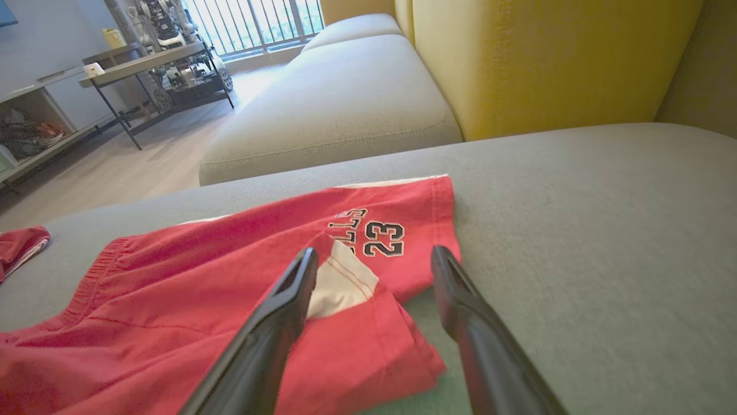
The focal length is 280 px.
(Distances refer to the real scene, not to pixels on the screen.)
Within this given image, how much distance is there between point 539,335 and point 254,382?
16.4cm

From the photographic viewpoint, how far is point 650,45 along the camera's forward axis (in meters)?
0.39

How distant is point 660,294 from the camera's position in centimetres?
17.0

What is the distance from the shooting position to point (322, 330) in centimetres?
16.7

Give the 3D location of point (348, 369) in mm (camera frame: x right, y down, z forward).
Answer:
(-11, 71, 145)

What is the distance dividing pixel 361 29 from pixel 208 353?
185.8 centimetres

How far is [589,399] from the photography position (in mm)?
138

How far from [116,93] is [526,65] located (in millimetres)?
3090

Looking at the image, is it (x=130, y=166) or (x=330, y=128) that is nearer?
(x=330, y=128)

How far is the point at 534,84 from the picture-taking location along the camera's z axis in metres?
0.44

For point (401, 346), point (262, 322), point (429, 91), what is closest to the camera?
point (262, 322)

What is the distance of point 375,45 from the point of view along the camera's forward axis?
1.11 m

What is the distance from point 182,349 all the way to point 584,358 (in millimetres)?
223

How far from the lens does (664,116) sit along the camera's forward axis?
44.9cm

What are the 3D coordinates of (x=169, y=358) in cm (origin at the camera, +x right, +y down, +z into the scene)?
(-10.9, 7.0, 15.3)

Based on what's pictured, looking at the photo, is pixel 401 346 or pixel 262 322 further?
pixel 401 346

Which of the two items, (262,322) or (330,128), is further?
(330,128)

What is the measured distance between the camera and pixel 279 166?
1.834 ft

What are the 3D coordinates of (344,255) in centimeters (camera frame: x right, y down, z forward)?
(-1.7, 1.6, 19.2)

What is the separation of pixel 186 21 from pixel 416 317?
10.563 feet

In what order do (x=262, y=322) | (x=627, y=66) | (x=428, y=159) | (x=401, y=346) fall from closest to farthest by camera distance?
(x=262, y=322)
(x=401, y=346)
(x=428, y=159)
(x=627, y=66)

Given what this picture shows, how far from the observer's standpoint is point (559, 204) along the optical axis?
0.796ft

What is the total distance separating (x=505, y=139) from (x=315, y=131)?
34.9 cm
